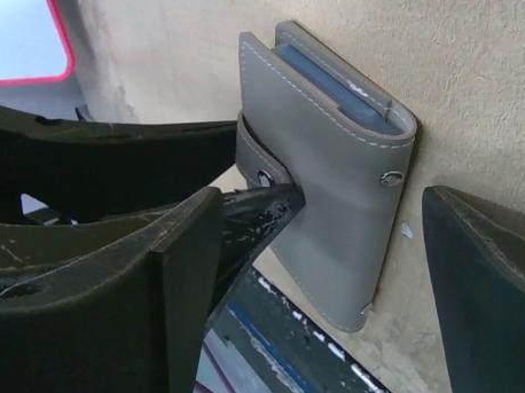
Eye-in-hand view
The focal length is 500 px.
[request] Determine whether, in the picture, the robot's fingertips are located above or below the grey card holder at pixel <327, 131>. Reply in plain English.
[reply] In the picture, the robot's fingertips are below the grey card holder at pixel <327, 131>.
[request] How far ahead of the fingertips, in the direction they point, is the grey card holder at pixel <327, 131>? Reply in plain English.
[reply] Projected onto the approach axis, the distance from the fingertips to the grey card holder at pixel <327, 131> comes to 20 mm.
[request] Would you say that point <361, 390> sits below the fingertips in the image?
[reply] Yes.
